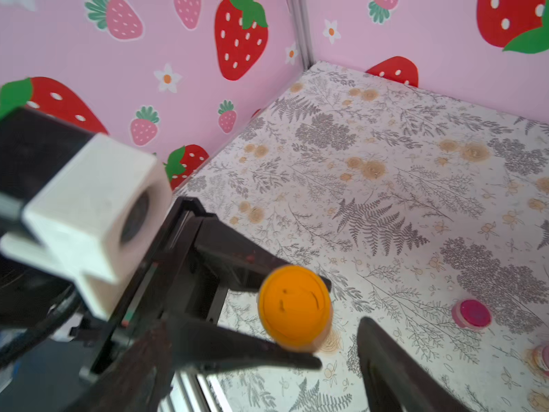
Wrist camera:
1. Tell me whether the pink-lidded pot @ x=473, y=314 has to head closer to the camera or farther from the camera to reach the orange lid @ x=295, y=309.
Closer.
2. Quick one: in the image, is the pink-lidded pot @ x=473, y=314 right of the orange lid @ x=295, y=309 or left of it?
Right.
